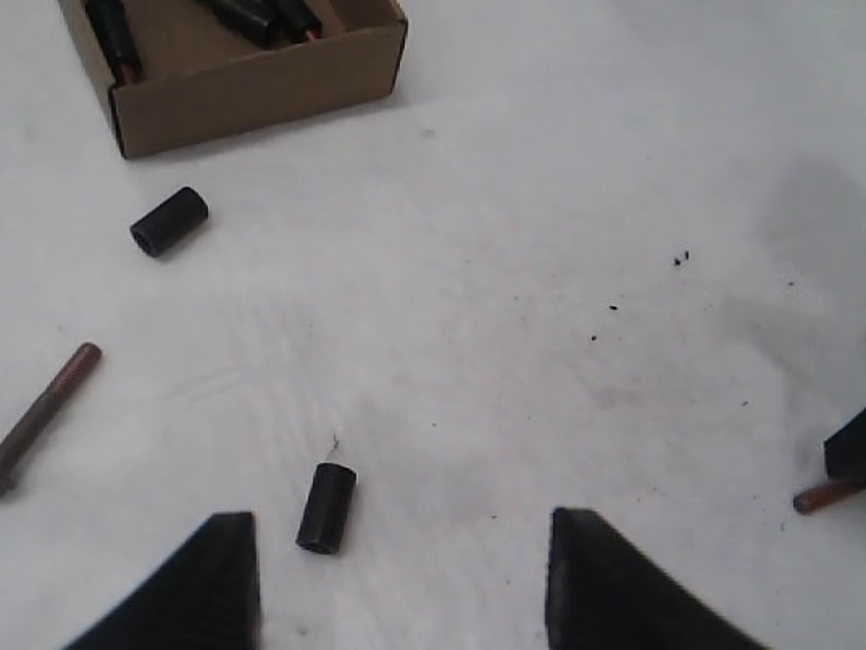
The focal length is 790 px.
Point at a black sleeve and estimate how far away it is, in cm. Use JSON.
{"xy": [328, 507], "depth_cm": 31.7}
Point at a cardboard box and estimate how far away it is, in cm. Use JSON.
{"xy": [255, 79], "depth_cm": 38.0}
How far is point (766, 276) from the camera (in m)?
0.427
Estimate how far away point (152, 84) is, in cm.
35.3
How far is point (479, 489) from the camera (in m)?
0.347
